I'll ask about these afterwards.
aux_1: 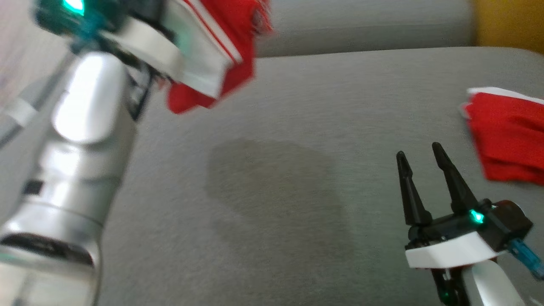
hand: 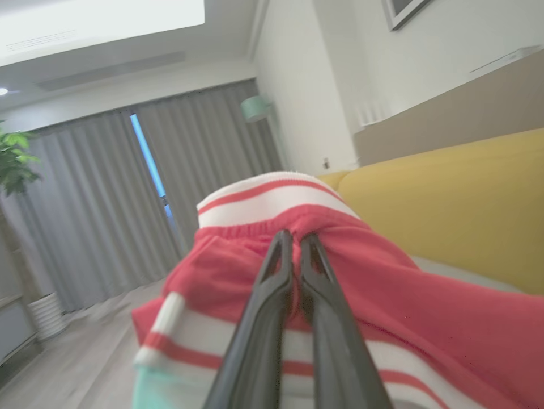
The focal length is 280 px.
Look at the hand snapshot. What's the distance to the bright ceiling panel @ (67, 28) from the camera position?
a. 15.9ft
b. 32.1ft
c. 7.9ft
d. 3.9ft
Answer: c
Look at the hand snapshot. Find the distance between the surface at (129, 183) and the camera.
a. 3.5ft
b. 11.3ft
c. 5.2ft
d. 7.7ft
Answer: b
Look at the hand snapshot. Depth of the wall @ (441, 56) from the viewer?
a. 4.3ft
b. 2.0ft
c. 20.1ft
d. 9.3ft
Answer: a
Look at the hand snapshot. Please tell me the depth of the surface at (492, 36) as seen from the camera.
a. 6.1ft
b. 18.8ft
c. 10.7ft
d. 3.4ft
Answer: d
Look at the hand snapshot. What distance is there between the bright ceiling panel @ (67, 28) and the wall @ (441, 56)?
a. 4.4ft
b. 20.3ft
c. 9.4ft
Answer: c
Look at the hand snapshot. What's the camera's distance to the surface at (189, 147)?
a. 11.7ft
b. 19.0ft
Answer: a
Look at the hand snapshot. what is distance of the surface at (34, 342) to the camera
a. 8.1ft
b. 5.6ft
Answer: a
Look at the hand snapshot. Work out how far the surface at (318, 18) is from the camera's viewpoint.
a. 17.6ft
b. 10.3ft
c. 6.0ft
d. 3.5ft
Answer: c
